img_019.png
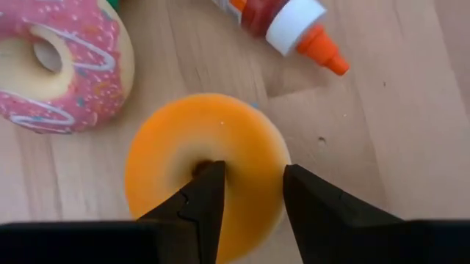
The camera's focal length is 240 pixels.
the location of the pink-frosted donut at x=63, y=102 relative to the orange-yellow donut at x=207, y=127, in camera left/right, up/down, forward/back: 74 millimetres left, 13 millimetres up and 10 millimetres forward
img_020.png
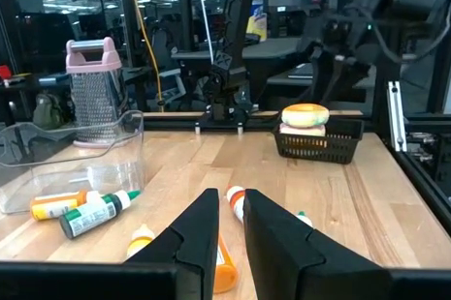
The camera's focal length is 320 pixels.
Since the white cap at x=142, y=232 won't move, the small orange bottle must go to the left in the image to meet it.
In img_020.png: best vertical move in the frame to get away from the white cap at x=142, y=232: up
